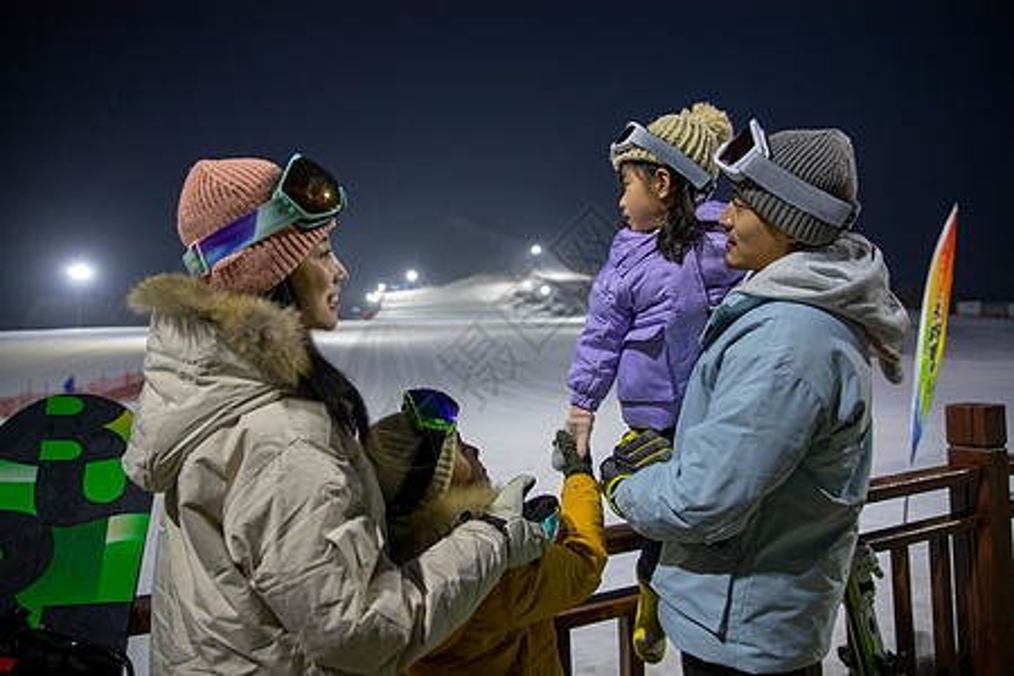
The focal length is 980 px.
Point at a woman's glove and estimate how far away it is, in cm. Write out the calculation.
Location: (519, 523)
Endpoints: (508, 483), (528, 562)
Size in the image = √((528 - 508)² + (562 - 483)²) = 81 px
True size ≈ 10.3 cm
Distance = focal length × true size / size in the image = 980 × 10.3 / 81 = 124.6 cm
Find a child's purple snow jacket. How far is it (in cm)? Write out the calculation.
Location: (650, 323)
Endpoints: (596, 408), (706, 203)
Size in the image = √((706 - 596)² + (408 - 203)²) = 233 px
True size ≈ 42.1 cm
Distance = focal length × true size / size in the image = 980 × 42.1 / 233 = 177.1 cm
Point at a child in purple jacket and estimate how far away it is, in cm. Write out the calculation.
Location: (652, 298)
Endpoints: (638, 654), (679, 113)
Size in the image = √((679 - 638)² + (654 - 113)²) = 543 px
True size ≈ 98.7 cm
Distance = focal length × true size / size in the image = 980 × 98.7 / 543 = 178.1 cm
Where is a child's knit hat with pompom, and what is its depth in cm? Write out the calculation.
Location: (686, 138)
Endpoints: (614, 156), (731, 125)
Size in the image = √((731 - 614)² + (156 - 125)²) = 121 px
True size ≈ 22.3 cm
Distance = focal length × true size / size in the image = 980 × 22.3 / 121 = 180.6 cm
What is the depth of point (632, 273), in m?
1.798
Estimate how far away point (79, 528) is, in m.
1.443
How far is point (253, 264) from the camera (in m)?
1.193
